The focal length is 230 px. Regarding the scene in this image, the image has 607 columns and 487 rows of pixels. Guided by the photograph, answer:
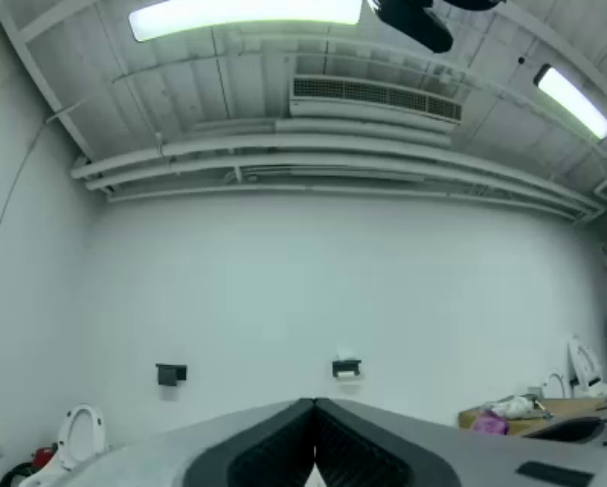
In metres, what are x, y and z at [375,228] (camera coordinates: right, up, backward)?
(0.597, 0.136, -1.873)

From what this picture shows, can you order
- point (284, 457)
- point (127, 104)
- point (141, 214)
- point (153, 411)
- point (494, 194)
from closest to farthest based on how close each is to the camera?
1. point (284, 457)
2. point (153, 411)
3. point (127, 104)
4. point (141, 214)
5. point (494, 194)

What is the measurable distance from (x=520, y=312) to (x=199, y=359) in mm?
2694

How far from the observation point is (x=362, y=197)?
2033 millimetres

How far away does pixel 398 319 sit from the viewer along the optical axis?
4.874 feet

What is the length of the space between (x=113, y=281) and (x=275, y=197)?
150.9cm

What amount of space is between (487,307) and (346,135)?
1.78 m

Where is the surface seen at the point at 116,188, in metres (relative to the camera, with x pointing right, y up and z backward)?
(-1.831, 0.610, -1.952)

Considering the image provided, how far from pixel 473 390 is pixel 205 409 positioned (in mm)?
1895

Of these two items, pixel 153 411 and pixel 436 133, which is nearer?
pixel 153 411

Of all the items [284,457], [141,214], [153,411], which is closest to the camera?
[284,457]

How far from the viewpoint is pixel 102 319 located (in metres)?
1.38

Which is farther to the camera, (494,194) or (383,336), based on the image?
(494,194)

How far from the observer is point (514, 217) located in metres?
2.11

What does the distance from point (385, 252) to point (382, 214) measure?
0.38m

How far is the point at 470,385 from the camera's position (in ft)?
4.07

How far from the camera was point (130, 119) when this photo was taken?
5.390ft

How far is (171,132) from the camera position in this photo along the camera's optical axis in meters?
1.83

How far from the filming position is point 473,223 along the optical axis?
1992 mm

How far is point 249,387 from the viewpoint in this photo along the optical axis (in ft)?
4.03

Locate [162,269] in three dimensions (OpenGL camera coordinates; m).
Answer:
(-1.084, -0.168, -1.614)

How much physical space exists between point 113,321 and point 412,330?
2.22m

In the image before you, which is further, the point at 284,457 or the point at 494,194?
the point at 494,194
